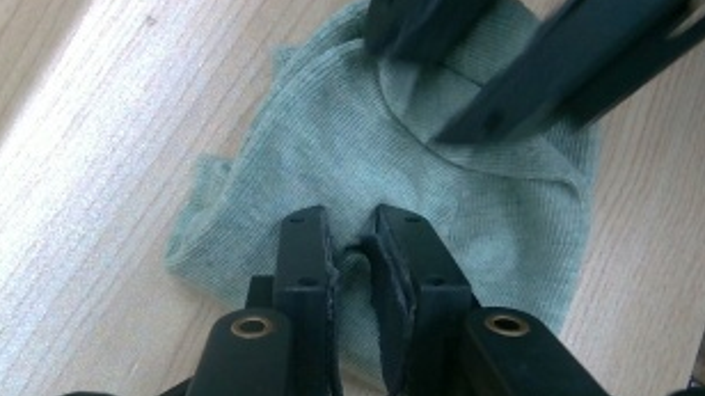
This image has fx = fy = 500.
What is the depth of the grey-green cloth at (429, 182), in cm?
10.6
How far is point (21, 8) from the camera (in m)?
0.119
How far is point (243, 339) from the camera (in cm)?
6.9
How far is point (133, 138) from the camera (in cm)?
11.7
